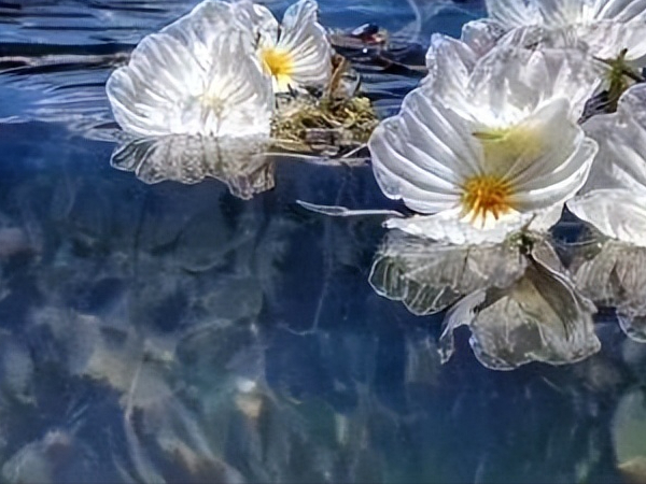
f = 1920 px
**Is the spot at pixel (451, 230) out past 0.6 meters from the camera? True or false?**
False.

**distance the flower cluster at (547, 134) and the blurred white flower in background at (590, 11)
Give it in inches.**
Roughly 2.5 inches.

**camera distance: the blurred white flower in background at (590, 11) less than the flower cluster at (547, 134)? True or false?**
False.

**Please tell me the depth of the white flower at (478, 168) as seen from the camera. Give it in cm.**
Roughly 27.4 centimeters.

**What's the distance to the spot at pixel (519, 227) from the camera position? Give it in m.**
Roughly 0.272 meters.

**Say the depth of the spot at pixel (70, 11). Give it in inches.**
Roughly 14.5 inches.

